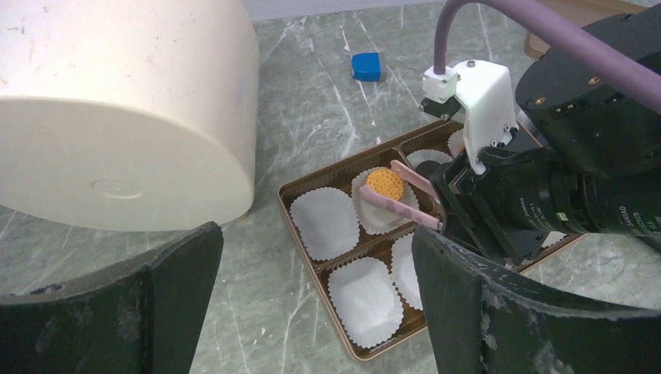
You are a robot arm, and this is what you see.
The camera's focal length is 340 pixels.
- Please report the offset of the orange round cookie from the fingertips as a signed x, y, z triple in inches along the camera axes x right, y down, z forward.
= (2.8, -1.1, 9.8)
